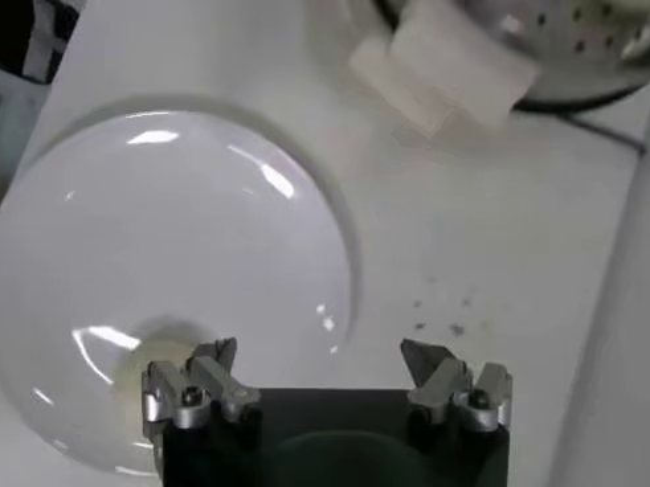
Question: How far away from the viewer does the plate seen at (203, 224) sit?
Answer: 39.8 centimeters.

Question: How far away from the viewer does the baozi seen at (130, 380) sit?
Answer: 34.4 centimeters.

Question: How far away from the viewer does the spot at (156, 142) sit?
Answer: 37.6 centimeters.

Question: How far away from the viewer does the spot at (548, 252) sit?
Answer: 48.2 centimeters.

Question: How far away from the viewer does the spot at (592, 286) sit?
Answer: 49.1 centimeters.

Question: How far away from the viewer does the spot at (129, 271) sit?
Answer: 38.3 centimeters.

